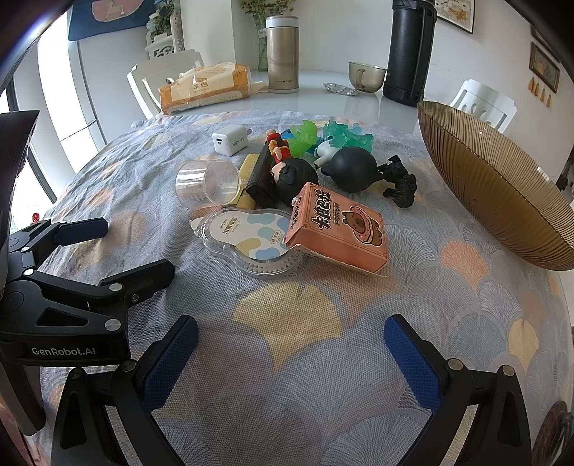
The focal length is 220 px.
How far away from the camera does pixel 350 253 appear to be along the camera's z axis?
0.380 feet

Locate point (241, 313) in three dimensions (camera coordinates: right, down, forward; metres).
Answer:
(-0.026, 0.032, 0.117)

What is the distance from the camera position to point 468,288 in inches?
4.80

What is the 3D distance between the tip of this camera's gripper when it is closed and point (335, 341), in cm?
3.3

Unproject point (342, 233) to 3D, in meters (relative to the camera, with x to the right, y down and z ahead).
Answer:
(0.028, -0.011, 0.115)

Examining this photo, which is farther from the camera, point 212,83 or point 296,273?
point 212,83

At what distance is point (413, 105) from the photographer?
16.08 inches

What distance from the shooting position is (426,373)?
0.06 meters

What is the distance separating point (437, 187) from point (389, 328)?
0.18m

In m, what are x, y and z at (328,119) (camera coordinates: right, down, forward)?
(0.058, -0.199, 0.281)

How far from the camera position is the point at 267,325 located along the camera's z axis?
11.4 centimetres

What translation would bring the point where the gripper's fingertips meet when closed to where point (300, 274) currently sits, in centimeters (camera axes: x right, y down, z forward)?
(0.5, -2.4, 0.1)

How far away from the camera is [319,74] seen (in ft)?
2.07

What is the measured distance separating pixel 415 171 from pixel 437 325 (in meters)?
0.17

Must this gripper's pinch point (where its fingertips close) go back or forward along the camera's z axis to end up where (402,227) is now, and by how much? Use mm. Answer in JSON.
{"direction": "forward", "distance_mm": 26}

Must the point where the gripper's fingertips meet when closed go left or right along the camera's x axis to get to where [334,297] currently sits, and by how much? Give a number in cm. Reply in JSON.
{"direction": "right", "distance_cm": 2.5}

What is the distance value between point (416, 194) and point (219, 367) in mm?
210

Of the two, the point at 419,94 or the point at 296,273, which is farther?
the point at 419,94

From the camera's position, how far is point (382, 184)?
0.19 m

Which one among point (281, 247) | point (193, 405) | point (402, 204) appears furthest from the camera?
point (402, 204)

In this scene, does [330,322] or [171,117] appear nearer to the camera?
[330,322]

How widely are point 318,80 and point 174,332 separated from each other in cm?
72.9

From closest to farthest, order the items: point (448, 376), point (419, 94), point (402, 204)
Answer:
point (448, 376), point (402, 204), point (419, 94)

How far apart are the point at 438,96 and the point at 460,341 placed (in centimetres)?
110.2

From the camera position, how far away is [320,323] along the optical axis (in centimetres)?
11.4

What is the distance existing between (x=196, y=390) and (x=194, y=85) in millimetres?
502

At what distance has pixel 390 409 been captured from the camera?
84 millimetres
